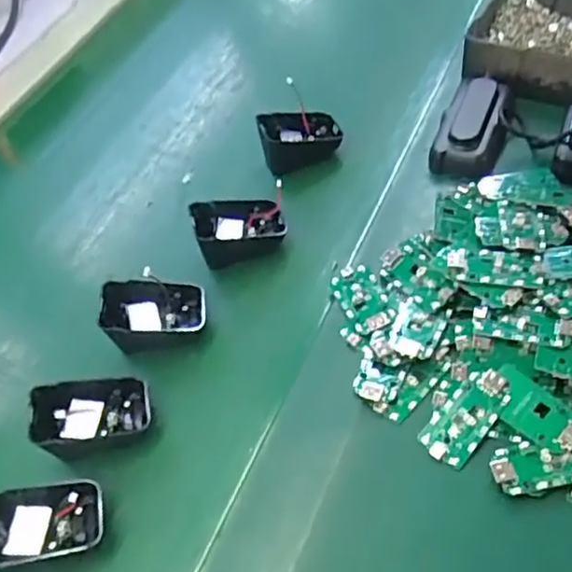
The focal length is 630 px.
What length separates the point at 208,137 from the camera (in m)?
0.614

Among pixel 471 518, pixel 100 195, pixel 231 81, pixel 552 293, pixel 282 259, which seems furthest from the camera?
pixel 231 81

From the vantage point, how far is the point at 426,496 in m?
0.354

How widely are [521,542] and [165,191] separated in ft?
1.326

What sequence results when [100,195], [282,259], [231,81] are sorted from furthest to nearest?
[231,81] → [100,195] → [282,259]

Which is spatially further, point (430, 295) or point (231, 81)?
point (231, 81)

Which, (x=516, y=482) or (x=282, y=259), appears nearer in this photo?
(x=516, y=482)

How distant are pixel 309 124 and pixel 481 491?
345 mm

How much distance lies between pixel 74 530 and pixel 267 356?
166 millimetres

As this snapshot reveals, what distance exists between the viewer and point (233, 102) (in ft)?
2.115

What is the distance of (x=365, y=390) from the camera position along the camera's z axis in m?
0.398

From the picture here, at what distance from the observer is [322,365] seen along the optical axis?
16.39 inches

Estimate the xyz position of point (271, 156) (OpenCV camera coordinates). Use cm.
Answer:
(-0.9, -10.4, 54.2)

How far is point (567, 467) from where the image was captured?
345 millimetres

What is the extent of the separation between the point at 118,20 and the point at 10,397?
59.2cm

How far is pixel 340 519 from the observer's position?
35.0cm

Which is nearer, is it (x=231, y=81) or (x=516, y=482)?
(x=516, y=482)

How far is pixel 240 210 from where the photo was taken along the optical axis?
0.506 m

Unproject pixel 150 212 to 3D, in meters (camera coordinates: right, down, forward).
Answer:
(-0.111, -0.059, 0.560)

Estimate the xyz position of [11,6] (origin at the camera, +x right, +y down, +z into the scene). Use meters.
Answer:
(-0.318, -0.324, 0.823)

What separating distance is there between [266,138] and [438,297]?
0.209 metres

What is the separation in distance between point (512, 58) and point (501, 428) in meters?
0.336

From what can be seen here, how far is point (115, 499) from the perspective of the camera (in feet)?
1.304
